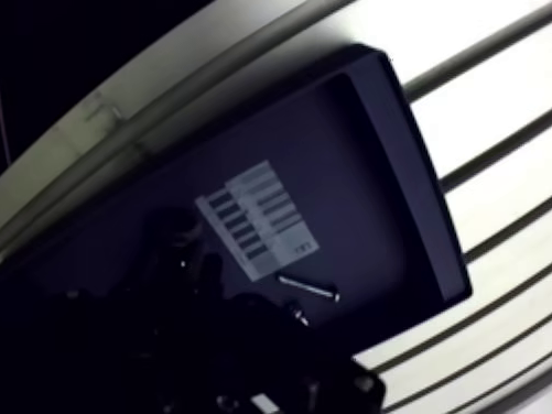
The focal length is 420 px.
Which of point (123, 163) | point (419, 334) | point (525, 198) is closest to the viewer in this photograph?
point (123, 163)

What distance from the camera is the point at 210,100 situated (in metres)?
0.165

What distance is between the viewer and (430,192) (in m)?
0.160

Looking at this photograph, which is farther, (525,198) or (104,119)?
(525,198)

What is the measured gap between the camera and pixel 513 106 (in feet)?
0.577

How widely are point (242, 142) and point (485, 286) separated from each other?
16.5 centimetres

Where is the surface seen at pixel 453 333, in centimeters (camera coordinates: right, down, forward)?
(11.3, 7.9, 24.2)

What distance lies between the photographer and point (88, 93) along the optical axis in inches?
6.75

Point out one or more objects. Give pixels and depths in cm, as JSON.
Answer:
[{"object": "white label", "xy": [256, 220], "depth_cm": 18.4}]

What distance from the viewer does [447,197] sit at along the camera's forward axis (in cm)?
19.6

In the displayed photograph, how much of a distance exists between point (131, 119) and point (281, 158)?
0.066 m

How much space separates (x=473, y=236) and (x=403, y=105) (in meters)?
0.103

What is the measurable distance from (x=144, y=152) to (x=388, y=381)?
20.8 centimetres

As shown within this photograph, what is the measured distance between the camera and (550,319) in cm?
25.1

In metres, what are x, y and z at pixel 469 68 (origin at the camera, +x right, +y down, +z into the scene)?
(0.087, -0.062, 0.168)

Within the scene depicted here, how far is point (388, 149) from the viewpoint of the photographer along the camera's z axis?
0.150 meters

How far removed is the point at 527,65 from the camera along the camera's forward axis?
0.548 ft

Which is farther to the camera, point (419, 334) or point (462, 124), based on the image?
point (419, 334)
